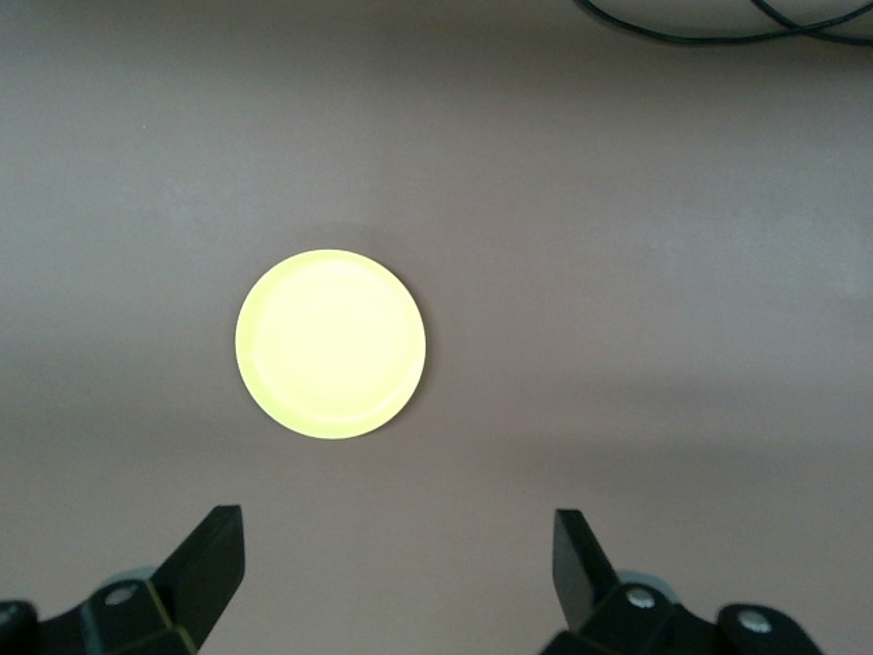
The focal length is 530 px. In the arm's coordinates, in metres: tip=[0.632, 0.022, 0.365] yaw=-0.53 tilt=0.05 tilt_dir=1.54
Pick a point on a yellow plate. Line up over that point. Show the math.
Yellow plate: pixel (329, 326)
Where the gripper would land: (435, 364)
Gap right in the image ≈ -0.105 m
Gap up in the image ≈ 0.038 m
Image right, in the arm's axes = (cos(yaw), sin(yaw)) = (cos(-0.53), sin(-0.53)) = (0.863, -0.506)
Image up, in the arm's axes = (-sin(yaw), cos(yaw)) = (0.506, 0.863)
Move = gap right × image right + gap up × image up = -0.105 × (0.863, -0.506) + 0.038 × (0.506, 0.863) = (-0.071, 0.086) m
Target = tip + move = (0.632, 0.022) + (-0.071, 0.086) = (0.561, 0.108) m
Distance to move = √((-0.071)² + 0.086²) = 0.112 m
Lined up before the move (within 0.02 m)? 0.112 ≥ 0.02, so no
